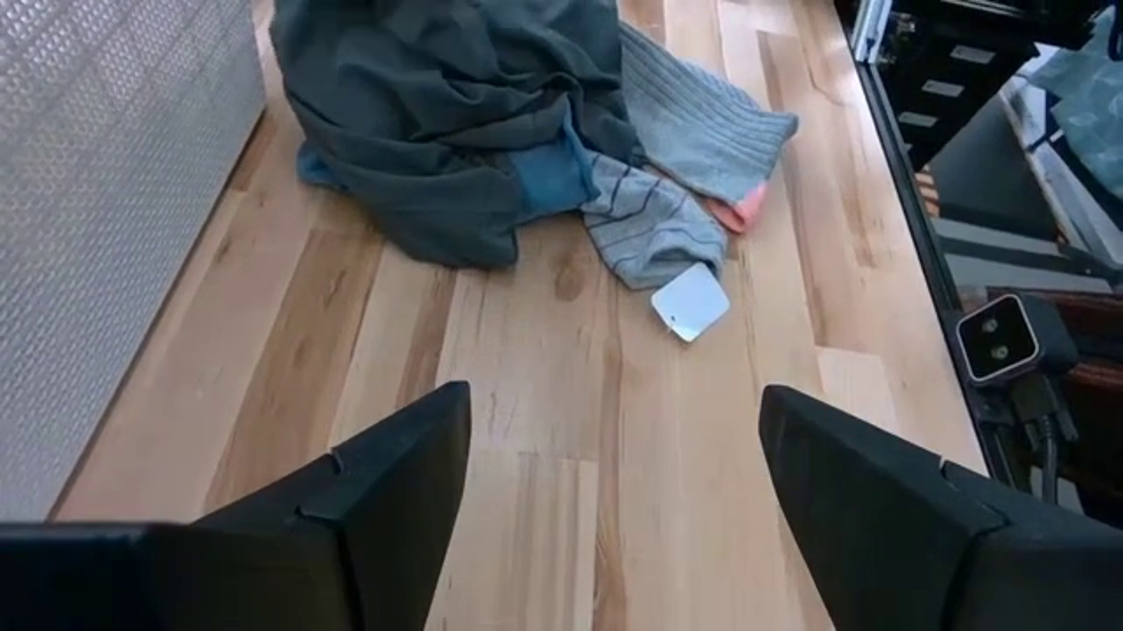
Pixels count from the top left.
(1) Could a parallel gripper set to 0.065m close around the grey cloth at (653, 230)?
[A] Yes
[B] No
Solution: B
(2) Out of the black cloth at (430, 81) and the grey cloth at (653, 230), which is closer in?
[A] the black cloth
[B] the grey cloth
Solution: A
